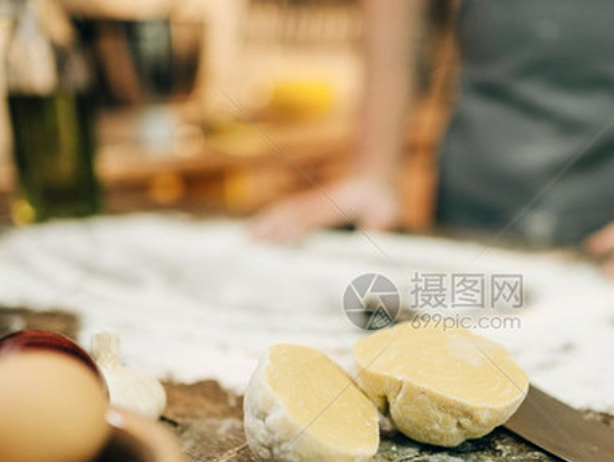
[request] From the camera, how far is the dough piece on table at (439, 382)?
[reply] 49.7cm
[request] camera to the garlic clove distance pls
[reply] 52.9cm
[request] the depth at pixel (63, 387)?
[reply] 40.2cm
[request] What's the depth to pixel (291, 457)?
[reply] 46.6cm
[request] 30cm — is pixel (87, 438) closer than that to the camera?
[reply] No
